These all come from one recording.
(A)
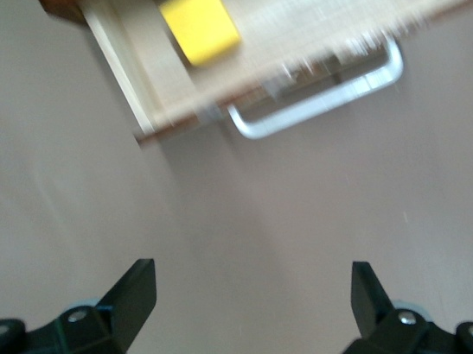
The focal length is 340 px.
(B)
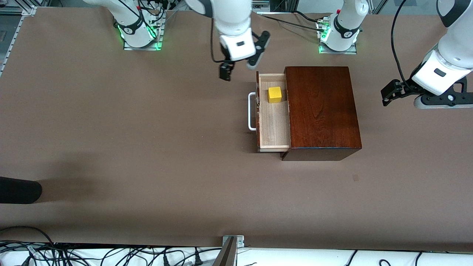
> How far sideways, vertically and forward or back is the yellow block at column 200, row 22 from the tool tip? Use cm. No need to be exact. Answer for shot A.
6 left, 15 up, 14 forward
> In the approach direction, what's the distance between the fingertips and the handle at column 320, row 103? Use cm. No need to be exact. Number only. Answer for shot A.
16
